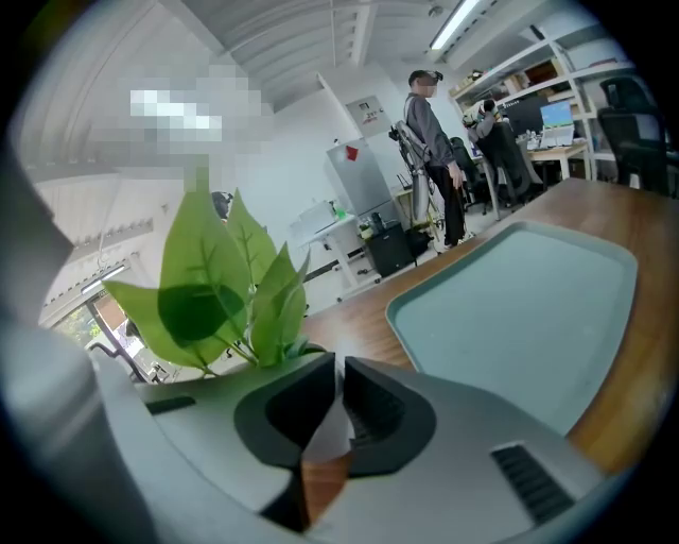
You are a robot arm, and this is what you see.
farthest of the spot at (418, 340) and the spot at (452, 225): the spot at (452, 225)
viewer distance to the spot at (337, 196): 222 cm
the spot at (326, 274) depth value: 273 cm
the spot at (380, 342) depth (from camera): 22 cm
